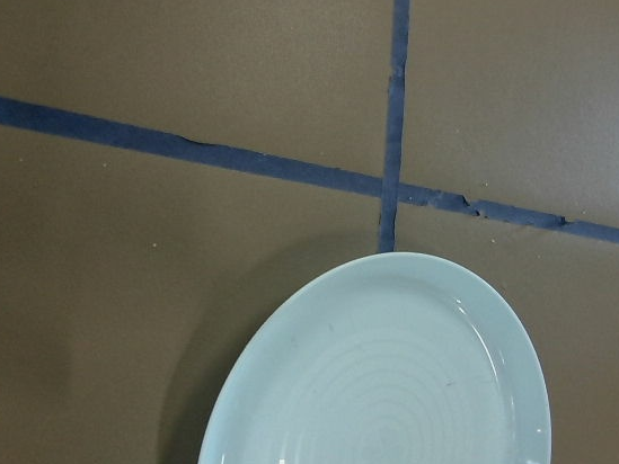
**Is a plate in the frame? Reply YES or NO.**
YES

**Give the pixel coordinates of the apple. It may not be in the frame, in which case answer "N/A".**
N/A

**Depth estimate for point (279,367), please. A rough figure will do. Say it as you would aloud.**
nine inches

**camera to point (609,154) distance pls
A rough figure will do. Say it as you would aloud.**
thirteen inches

